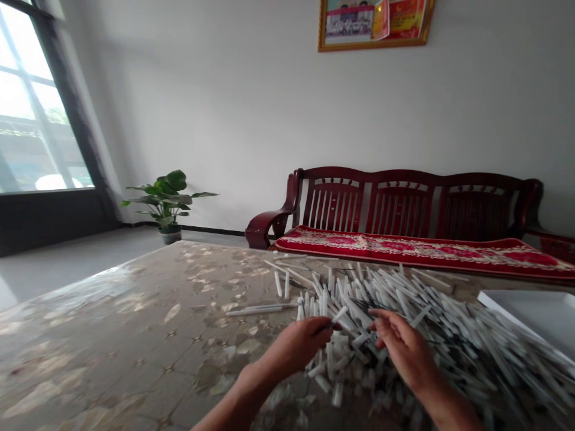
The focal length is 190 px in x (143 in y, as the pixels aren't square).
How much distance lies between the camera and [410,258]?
0.863 metres

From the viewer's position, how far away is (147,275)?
2.180 feet

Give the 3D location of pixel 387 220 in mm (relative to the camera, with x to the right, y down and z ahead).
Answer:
(760, 49, 1311)

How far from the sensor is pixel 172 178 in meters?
1.862

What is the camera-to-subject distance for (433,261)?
2.702 ft

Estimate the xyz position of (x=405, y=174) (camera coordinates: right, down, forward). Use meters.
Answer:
(0.875, -0.409, 1.249)

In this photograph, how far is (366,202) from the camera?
4.488ft

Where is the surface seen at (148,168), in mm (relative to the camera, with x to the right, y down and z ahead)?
(-1269, -587, 2058)

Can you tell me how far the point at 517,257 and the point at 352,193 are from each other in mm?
1165

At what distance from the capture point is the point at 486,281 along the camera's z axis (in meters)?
0.513

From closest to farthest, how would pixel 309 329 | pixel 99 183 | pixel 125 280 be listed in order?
1. pixel 309 329
2. pixel 125 280
3. pixel 99 183

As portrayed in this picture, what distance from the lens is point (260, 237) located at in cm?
107.9

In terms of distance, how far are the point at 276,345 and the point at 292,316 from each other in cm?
16.0

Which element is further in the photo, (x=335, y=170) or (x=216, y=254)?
(x=335, y=170)

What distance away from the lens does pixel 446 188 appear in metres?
1.158

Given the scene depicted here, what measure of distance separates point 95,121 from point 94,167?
2.025ft

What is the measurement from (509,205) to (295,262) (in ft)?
5.237

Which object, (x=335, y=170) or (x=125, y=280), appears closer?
(x=125, y=280)

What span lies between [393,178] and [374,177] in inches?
5.34

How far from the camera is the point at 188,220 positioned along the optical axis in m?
1.881

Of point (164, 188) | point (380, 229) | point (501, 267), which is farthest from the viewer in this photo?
point (164, 188)

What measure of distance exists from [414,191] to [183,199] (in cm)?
173.7

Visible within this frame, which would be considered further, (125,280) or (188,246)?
(188,246)
